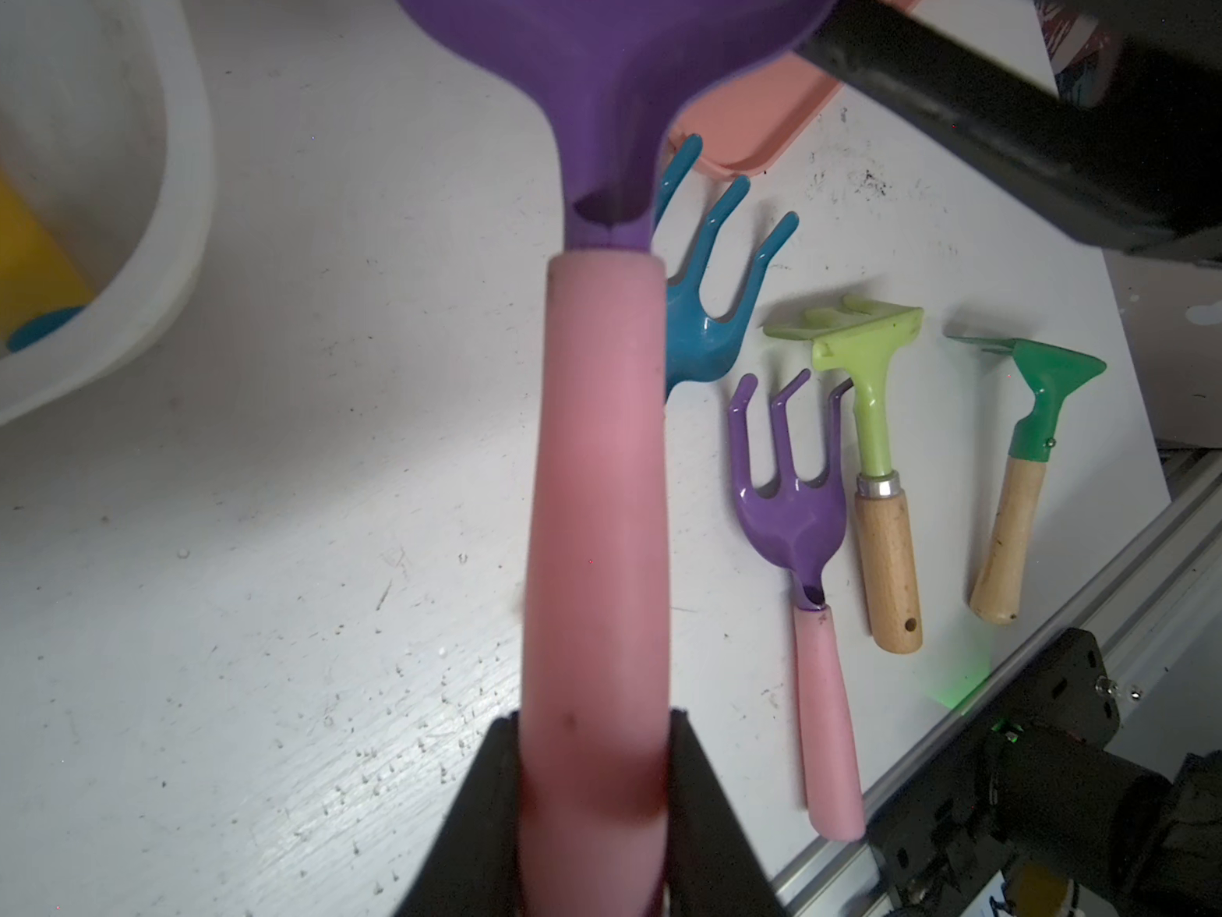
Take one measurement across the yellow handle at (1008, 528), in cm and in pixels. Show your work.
Actual size ≈ 8.6 cm
Edges: (991, 621), (1021, 459)
Size in the image = √((1021 - 991)² + (621 - 459)²) = 165 px
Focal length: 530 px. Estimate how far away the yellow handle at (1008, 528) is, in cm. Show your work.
Depth = focal length · actual size / size in the image = 530 · 8.6 / 165 = 27.6 cm
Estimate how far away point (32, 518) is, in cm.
16.7
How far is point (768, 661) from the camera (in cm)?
26.0
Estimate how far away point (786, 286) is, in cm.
27.0
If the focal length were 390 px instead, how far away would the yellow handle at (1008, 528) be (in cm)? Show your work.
Depth = focal length · actual size / size in the image = 390 · 8.6 / 165 = 20.3 cm
